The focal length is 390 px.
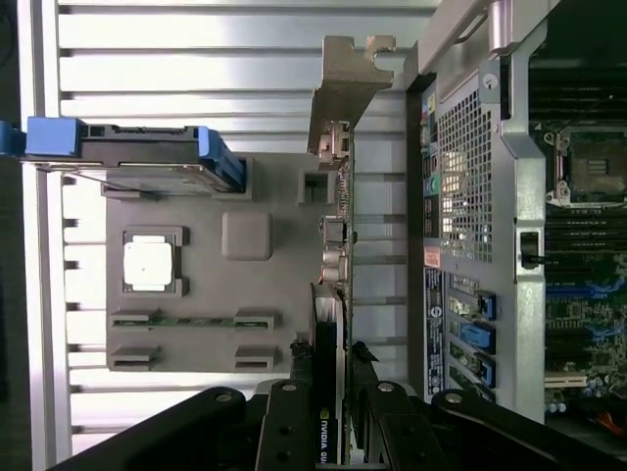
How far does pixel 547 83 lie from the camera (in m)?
0.352

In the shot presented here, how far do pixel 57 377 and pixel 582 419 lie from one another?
50.0cm

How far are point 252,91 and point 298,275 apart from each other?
0.180 metres

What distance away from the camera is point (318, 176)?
33.3 centimetres

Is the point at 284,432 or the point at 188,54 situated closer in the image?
the point at 284,432

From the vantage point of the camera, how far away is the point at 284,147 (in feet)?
1.211

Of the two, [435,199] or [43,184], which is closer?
[435,199]

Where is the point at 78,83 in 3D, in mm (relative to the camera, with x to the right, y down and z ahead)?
(-223, -148, 363)

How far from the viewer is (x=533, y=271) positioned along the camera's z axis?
20.6 centimetres

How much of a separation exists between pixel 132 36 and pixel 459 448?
0.418 meters

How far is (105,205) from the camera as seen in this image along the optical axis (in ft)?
1.199

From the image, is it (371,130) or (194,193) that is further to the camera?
(371,130)

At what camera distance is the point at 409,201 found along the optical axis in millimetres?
356

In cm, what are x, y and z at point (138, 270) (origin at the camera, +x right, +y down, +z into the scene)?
(-15.6, 2.7, 34.5)

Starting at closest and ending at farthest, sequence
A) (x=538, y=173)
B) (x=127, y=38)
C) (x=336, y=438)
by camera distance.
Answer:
(x=336, y=438), (x=538, y=173), (x=127, y=38)

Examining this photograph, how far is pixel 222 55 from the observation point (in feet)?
1.198

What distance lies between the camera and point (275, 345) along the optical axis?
36.5 centimetres

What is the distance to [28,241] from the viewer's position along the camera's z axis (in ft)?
1.193

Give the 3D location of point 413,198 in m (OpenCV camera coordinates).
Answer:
(0.093, -0.038, 0.355)

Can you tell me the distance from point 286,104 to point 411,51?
12.2 cm

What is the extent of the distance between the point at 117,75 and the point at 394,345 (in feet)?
1.220

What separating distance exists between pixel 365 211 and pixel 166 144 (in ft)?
0.689

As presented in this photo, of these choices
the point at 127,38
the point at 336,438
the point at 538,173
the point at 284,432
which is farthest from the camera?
the point at 127,38
